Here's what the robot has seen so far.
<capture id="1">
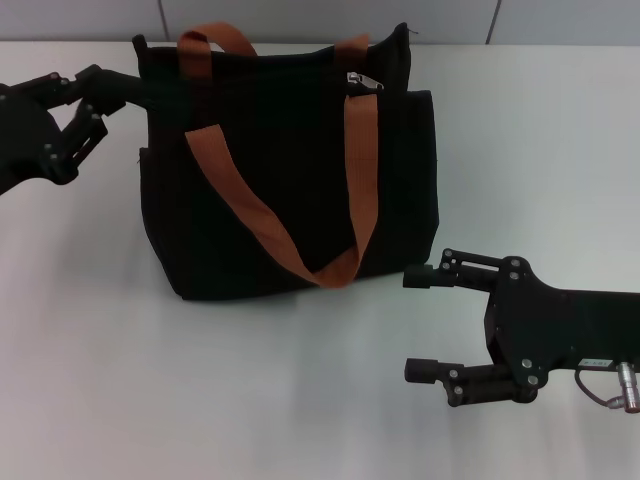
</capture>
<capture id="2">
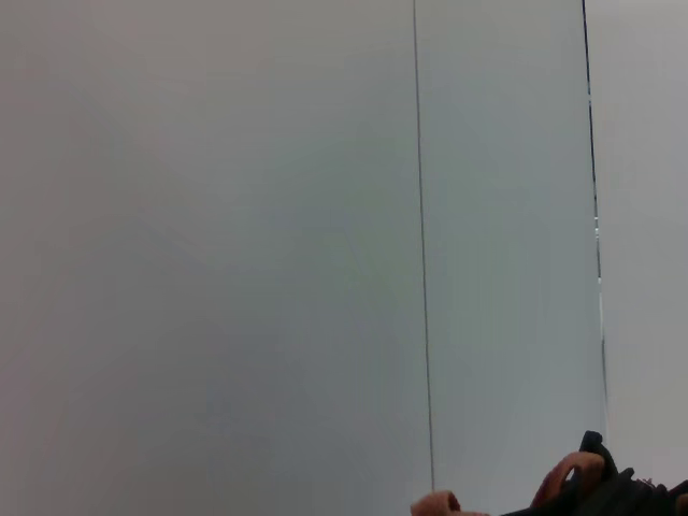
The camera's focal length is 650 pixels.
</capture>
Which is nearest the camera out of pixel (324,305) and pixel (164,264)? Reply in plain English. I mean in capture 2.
It's pixel (164,264).
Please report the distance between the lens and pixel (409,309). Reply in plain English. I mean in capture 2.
I'd say 65.3 centimetres.
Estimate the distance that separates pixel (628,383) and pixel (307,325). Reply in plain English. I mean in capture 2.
It's about 56.3 centimetres.
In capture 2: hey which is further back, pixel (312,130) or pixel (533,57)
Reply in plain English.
Pixel (533,57) is more distant.
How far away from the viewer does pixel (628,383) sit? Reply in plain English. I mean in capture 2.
91.2 centimetres or so.
